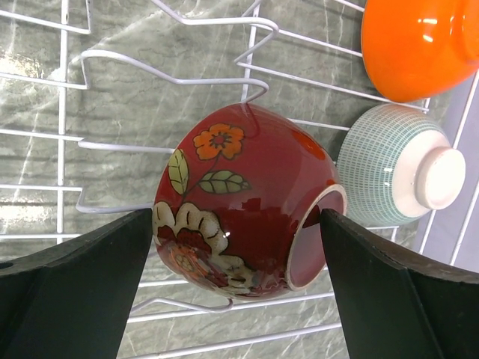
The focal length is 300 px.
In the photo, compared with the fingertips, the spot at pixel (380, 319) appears lower.
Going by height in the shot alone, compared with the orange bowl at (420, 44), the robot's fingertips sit lower.
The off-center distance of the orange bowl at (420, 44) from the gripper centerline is 5.0 inches to the right.
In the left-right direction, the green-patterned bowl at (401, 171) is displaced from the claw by 4.9 inches to the right.
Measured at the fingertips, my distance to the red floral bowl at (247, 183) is 1.1 inches.
